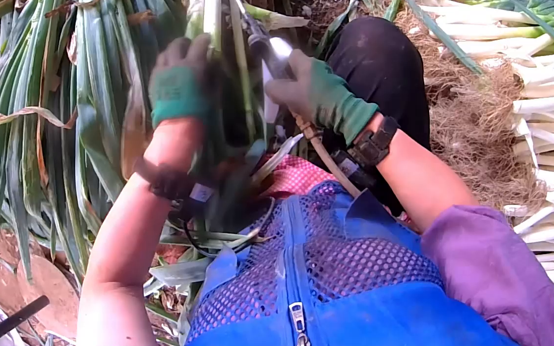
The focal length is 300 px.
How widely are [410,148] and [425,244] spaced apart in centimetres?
11.7

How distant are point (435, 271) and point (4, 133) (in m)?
0.616

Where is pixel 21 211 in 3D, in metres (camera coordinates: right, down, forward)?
(-0.421, 0.072, 0.368)

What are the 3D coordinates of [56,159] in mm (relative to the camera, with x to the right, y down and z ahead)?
(-343, -18, 383)

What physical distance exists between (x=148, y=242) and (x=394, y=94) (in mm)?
368

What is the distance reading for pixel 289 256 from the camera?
0.870ft

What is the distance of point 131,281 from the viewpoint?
311 millimetres

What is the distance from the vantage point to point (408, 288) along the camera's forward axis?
0.218 metres

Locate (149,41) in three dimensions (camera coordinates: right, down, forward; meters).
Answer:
(-0.214, -0.228, 0.451)

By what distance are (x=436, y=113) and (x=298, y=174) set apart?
42.1 centimetres

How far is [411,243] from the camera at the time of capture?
0.330 m

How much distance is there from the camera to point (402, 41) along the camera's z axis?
14.69 inches

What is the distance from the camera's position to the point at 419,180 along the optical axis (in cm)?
33.6

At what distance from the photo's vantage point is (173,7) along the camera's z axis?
19.43 inches

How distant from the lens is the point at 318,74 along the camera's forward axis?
359mm

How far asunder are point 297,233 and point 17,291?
1.587 m

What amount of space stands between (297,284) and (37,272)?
1278mm

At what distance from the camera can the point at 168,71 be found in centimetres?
33.5
